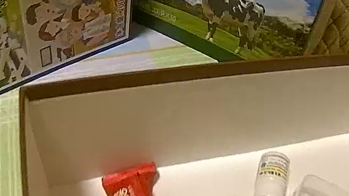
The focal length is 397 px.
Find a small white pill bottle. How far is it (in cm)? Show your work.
Location: (271, 180)
Endpoints: (255, 179), (288, 184)
Size in the image = √((288 − 255)² + (184 − 179)²) = 33 px
True size ≈ 2.9 cm
Depth = focal length × true size / size in the image = 397 × 2.9 / 33 = 34.9 cm
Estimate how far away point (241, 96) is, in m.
0.302
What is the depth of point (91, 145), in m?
0.303
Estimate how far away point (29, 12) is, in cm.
34.4
